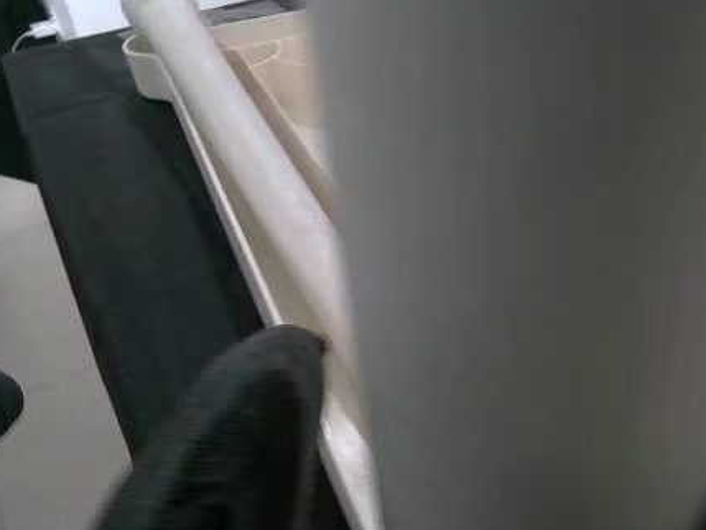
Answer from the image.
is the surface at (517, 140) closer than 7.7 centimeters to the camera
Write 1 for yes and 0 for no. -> 1
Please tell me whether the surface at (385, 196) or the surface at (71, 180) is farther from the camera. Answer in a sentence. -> Of the surface at (385, 196) and the surface at (71, 180), the camera is farther from the surface at (71, 180).
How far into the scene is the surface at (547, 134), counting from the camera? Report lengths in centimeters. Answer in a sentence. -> The estimated depth of the surface at (547, 134) from the camera is 5.0 centimeters.
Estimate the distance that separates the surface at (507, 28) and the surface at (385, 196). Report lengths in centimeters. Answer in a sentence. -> Measured point to point, the surface at (507, 28) and the surface at (385, 196) are 2.0 centimeters apart.
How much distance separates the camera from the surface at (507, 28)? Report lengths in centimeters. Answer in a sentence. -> Relative to the camera, the surface at (507, 28) sits at a depth of 4.8 centimeters.
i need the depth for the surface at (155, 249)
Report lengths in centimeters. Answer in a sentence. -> From where the picture was taken, the surface at (155, 249) is about 40.9 centimeters away.
